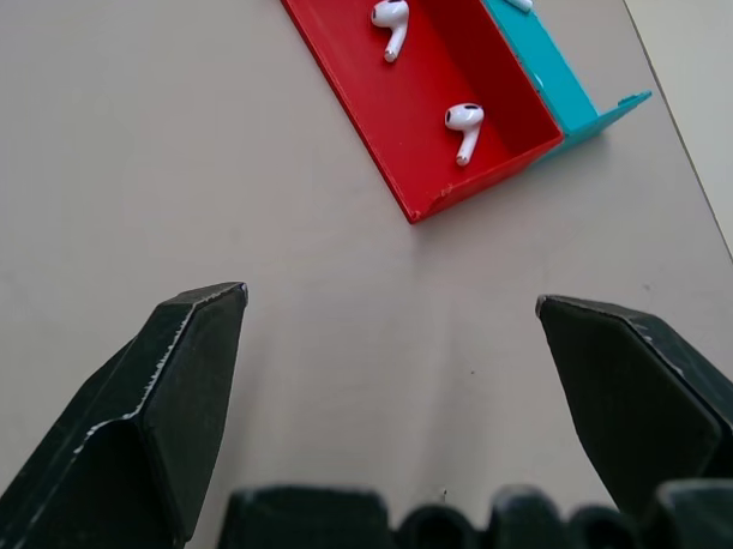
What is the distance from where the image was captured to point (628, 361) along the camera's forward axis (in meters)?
0.072

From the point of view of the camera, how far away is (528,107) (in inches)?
8.38

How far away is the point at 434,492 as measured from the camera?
173 millimetres

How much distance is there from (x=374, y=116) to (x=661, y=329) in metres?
0.167

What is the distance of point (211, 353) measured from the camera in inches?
3.11

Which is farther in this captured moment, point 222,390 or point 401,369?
point 401,369

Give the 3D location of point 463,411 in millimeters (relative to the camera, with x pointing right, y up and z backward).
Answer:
(38, -54, -187)

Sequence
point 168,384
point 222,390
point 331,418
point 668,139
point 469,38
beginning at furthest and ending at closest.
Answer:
point 668,139 → point 469,38 → point 331,418 → point 222,390 → point 168,384

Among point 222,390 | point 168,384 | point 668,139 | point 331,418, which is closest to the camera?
point 168,384

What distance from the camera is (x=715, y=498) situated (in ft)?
0.168

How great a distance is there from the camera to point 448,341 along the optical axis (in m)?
0.196

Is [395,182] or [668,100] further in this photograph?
[668,100]

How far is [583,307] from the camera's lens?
86mm

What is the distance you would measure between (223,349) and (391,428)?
0.106 m

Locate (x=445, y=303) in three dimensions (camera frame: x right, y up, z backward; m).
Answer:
(0.034, -0.013, -0.203)

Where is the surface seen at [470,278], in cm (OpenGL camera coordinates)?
(4.7, -0.2, -21.2)

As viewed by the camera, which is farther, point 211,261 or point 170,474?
point 211,261

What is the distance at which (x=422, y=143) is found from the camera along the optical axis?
0.216 m

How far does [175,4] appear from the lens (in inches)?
8.06

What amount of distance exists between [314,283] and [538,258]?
0.369 feet

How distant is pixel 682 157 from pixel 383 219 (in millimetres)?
206

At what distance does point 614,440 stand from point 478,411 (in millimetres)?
116
